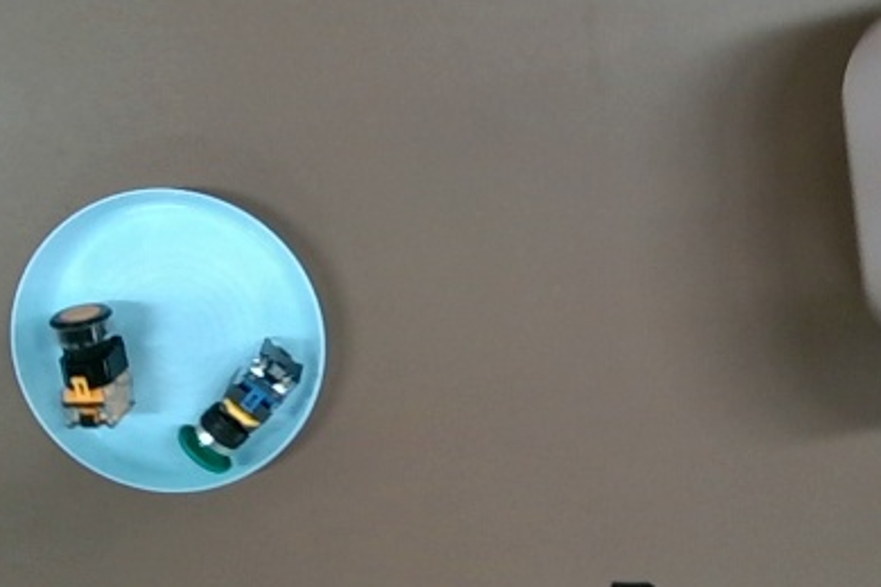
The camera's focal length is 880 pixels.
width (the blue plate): 0.185 meters.
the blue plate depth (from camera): 0.522 meters.
